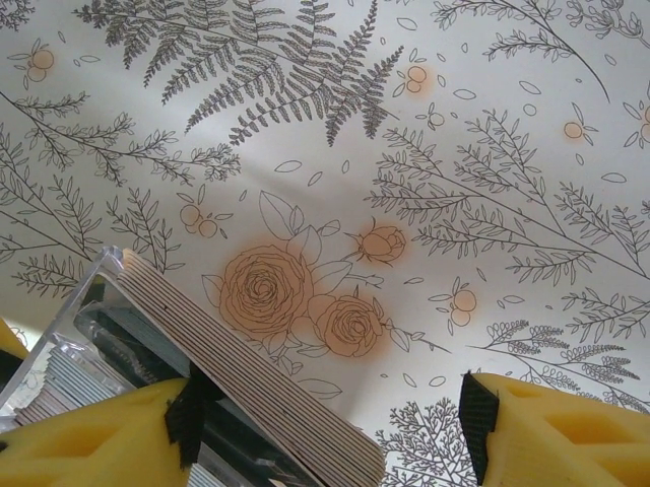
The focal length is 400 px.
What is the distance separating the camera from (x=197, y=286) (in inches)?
6.96

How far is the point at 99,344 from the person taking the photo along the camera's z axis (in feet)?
0.347

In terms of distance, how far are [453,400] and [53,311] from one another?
0.181 m

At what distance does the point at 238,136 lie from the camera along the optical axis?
7.28 inches

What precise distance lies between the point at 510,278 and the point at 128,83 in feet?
0.657

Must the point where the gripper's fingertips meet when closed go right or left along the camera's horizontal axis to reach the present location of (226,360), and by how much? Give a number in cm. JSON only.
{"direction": "left", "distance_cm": 2.5}

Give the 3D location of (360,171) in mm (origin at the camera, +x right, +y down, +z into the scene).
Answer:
(15, -33, 184)

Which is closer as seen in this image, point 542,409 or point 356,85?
point 542,409

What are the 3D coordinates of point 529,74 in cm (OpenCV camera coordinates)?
(9.8, -8.2, 19.1)

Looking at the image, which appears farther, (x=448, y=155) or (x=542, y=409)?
(x=448, y=155)

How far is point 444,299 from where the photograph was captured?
6.99 inches

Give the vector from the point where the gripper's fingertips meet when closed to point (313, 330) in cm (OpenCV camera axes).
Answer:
(-0.8, 0.3, 8.2)

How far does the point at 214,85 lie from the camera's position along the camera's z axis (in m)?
0.188

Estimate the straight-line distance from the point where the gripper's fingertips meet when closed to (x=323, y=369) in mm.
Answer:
83

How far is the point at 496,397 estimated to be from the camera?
2.99 inches

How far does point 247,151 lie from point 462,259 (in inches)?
4.35

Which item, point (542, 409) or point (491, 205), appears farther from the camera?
point (491, 205)

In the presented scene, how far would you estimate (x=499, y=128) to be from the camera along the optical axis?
187mm

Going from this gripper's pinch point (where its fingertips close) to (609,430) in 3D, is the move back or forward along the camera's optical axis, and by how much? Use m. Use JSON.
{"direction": "back", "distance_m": 0.027}

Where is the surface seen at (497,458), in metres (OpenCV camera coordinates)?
(0.033, 0.042, 0.076)

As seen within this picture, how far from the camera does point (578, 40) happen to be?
193 mm

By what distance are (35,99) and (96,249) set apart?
0.258 feet

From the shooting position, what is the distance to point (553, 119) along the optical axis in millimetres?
188

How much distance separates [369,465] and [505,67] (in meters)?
0.186

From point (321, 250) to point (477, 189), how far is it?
3.07 inches
